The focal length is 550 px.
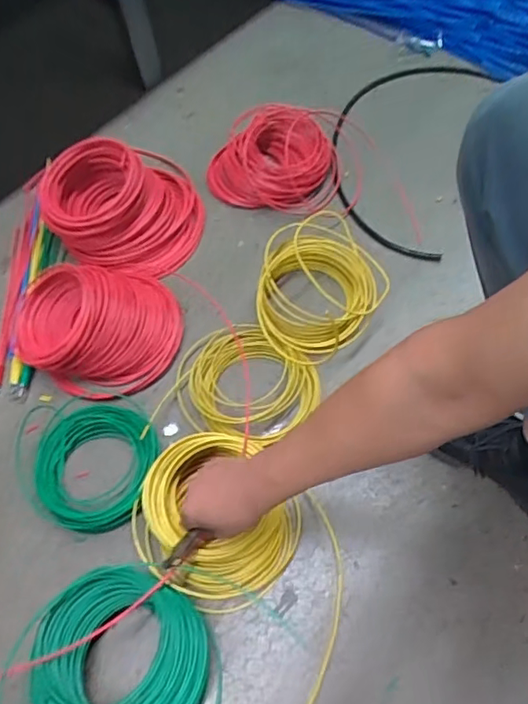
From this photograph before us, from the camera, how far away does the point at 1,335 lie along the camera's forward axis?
91.7 centimetres

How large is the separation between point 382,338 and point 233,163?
0.402m

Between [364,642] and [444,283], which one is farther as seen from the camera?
[444,283]

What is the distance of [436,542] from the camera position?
73.1cm

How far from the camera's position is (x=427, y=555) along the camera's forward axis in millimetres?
726

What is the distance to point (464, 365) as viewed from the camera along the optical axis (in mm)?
396

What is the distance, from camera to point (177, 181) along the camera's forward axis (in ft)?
3.343

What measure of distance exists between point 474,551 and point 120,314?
0.610 metres

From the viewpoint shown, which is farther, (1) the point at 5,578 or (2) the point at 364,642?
(1) the point at 5,578

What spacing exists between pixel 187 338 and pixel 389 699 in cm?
59.9

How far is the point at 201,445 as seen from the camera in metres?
0.735

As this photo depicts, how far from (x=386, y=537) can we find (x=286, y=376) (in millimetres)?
263

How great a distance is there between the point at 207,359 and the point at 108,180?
419mm

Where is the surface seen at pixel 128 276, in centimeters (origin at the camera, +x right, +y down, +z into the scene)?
(-22.9, -12.8, 92.9)

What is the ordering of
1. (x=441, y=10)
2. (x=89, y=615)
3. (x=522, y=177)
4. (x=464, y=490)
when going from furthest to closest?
(x=441, y=10) > (x=464, y=490) > (x=89, y=615) > (x=522, y=177)

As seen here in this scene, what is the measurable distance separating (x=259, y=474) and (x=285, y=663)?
298 millimetres

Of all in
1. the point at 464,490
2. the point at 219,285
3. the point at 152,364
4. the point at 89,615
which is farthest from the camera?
the point at 219,285

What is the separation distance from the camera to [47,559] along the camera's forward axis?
0.751 metres

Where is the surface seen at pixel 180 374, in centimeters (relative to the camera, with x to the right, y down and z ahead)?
(-12.9, 3.5, 85.1)

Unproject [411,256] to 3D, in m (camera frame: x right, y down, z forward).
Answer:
(0.247, -0.160, 0.921)

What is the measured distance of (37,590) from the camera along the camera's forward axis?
2.408 feet

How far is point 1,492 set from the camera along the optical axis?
31.93 inches

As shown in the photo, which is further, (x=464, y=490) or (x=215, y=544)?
(x=464, y=490)
